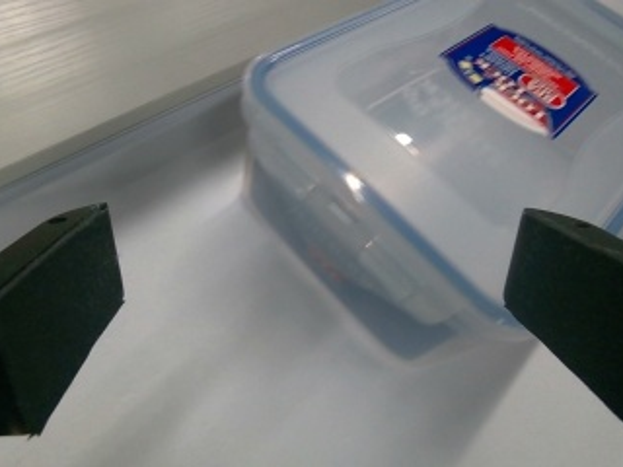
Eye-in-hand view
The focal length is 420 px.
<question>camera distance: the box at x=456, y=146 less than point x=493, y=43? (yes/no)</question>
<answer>yes</answer>
